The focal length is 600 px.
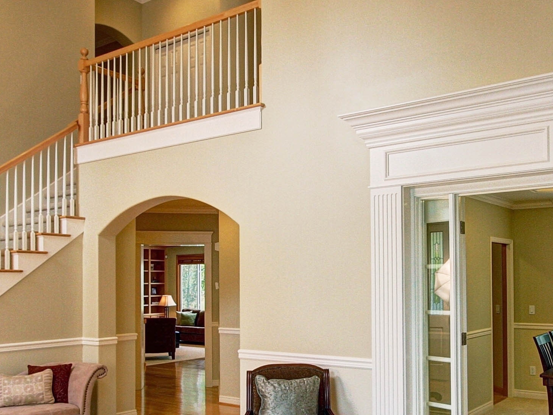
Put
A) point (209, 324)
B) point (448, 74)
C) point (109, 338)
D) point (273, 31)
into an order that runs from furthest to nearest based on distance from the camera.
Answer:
point (209, 324), point (109, 338), point (273, 31), point (448, 74)

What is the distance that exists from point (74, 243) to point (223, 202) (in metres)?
2.17

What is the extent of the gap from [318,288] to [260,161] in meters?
1.21

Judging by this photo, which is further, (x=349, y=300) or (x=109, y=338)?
(x=109, y=338)

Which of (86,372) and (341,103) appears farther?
(86,372)

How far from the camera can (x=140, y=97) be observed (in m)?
6.87

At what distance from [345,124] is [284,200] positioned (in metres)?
0.79

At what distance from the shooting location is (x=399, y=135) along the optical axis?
14.0ft

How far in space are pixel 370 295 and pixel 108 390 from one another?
3.54m

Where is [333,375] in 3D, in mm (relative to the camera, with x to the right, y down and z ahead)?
(437, 1289, 4433)

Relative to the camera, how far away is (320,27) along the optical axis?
4875 mm

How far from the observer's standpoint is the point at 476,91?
3.88 metres

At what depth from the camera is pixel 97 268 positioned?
258 inches

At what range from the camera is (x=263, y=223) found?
198 inches

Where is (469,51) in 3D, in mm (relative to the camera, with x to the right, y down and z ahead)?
(1303, -1026, 4123)

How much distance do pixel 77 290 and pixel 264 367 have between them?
303 centimetres

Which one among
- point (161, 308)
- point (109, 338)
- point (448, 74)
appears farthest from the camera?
point (161, 308)

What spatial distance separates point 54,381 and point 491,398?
501 centimetres

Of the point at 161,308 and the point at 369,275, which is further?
the point at 161,308

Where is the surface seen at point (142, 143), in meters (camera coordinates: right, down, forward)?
(-1.34, -0.61, 6.24)

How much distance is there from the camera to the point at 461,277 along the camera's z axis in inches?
168

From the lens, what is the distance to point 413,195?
14.2 feet

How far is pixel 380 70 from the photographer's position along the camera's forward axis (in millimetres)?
4509
